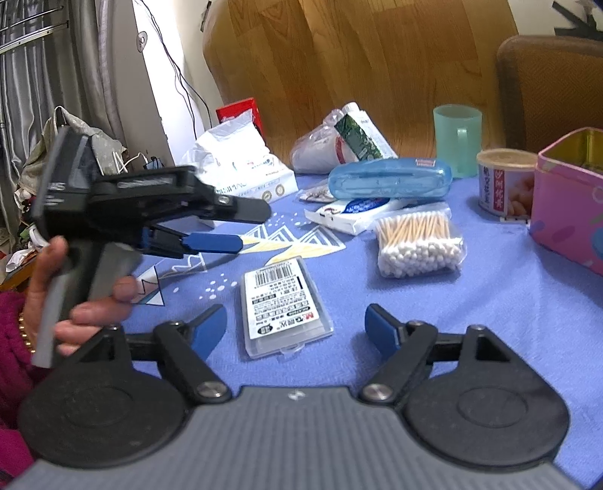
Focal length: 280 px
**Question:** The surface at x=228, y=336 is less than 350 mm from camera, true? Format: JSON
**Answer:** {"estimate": true}

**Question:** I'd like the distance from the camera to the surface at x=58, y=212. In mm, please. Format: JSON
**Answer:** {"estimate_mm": 142}

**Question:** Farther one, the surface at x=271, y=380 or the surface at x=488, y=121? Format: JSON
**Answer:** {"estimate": "surface at x=488, y=121"}

